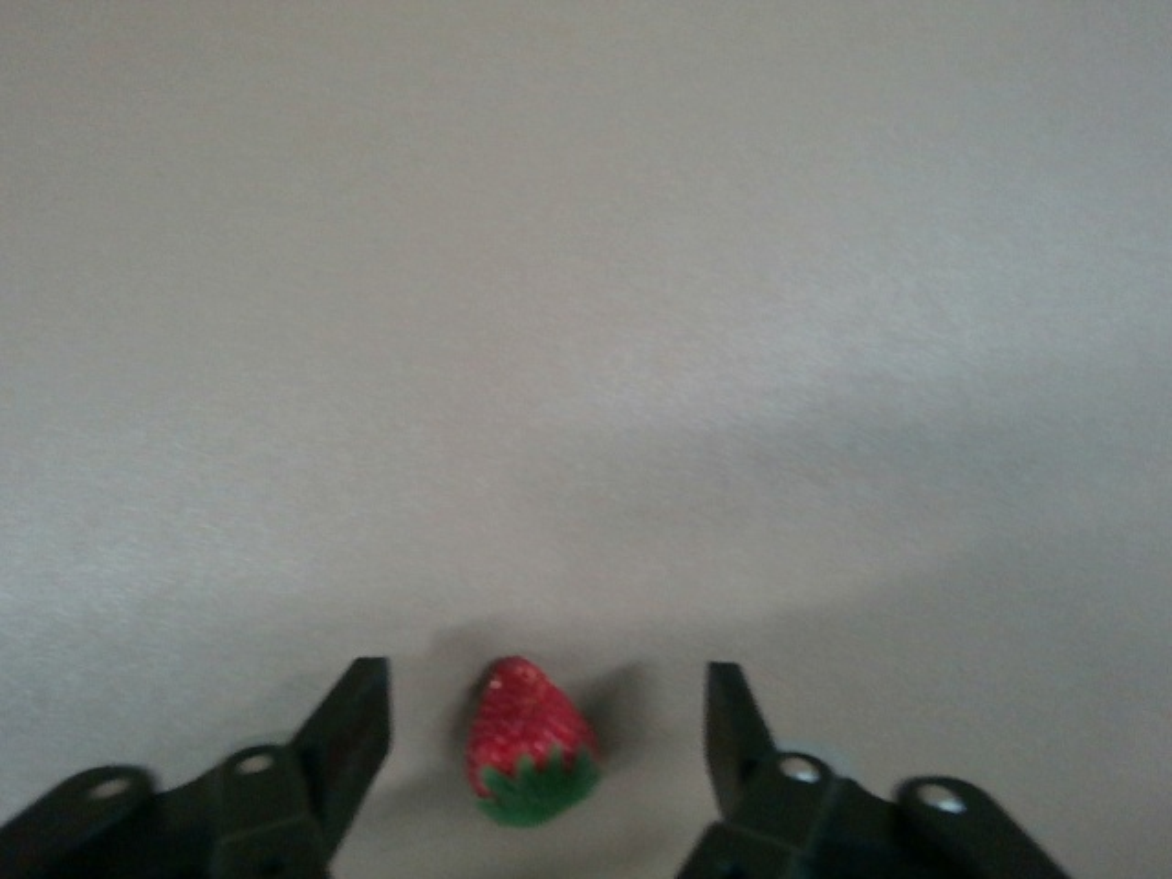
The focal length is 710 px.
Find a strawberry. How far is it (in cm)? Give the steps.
Location: (531, 742)
Endpoints: (532, 663), (532, 824)
Apparent size = 824 - 663 = 161 px
Physical size: about 3.4 cm
Depth = focal length * physical size / apparent size = 710 * 3.4 / 161 = 15.0 cm
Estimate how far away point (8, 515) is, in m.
0.170
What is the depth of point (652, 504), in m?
0.187
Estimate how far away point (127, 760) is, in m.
0.167
